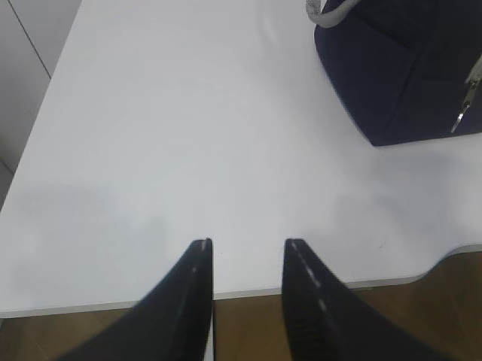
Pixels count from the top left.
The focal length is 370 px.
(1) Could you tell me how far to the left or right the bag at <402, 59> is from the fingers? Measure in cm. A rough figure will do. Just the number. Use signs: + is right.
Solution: 14
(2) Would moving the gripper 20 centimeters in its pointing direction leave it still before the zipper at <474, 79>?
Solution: Yep
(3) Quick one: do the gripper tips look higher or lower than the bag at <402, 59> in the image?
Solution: Lower
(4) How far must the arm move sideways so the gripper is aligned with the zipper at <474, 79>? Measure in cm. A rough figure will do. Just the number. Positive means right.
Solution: 22
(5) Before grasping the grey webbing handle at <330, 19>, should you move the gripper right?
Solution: Yep
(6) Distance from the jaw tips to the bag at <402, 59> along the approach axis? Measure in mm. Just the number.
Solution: 256
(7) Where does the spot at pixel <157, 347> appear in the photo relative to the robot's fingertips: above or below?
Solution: Below
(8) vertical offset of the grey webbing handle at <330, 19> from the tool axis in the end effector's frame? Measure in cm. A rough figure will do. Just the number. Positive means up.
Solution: 8
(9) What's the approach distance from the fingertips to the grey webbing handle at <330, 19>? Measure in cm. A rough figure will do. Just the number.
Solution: 31
